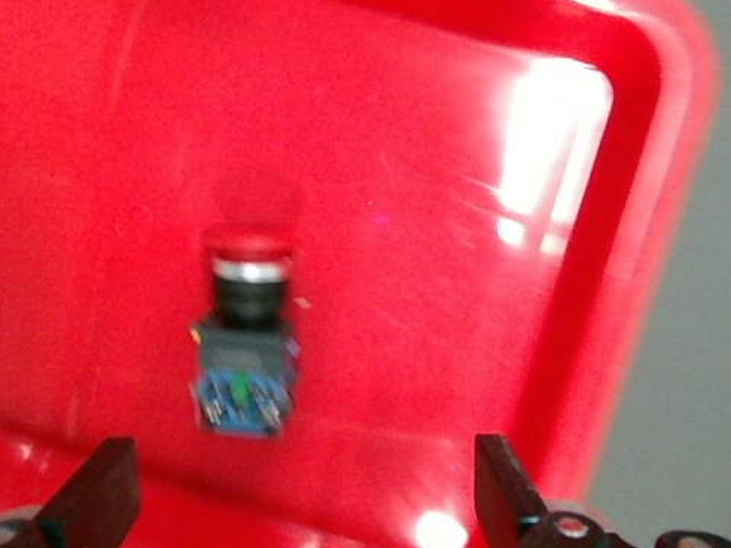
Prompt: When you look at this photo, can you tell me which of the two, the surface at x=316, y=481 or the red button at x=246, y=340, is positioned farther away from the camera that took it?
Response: The surface at x=316, y=481.

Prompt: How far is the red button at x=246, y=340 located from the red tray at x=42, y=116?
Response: 13 cm.

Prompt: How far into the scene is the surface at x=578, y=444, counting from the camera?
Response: 21 cm.

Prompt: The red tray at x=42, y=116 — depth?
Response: 23 cm.

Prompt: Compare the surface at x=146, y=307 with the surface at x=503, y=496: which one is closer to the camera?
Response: The surface at x=503, y=496.

